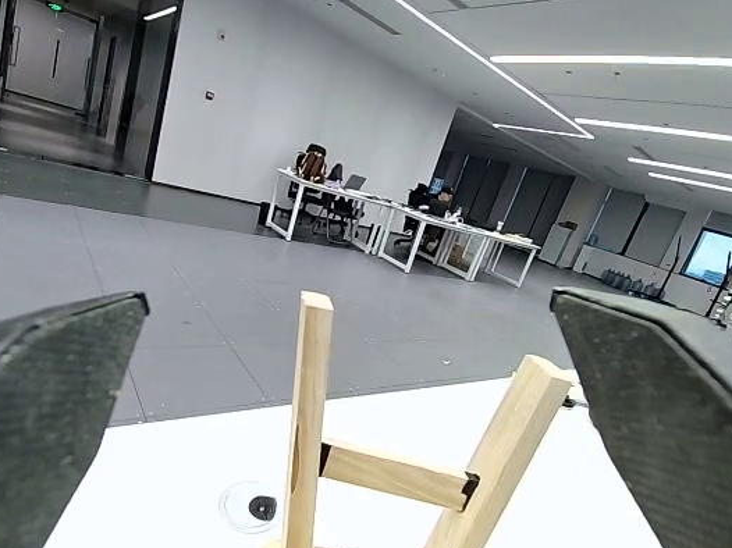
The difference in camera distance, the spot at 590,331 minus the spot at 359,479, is -6.2 inches.
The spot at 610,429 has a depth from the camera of 3.0 inches.
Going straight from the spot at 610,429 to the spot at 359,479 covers 7.6 inches.
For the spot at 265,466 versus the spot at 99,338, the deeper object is the spot at 265,466.
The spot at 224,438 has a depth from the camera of 18.5 inches.
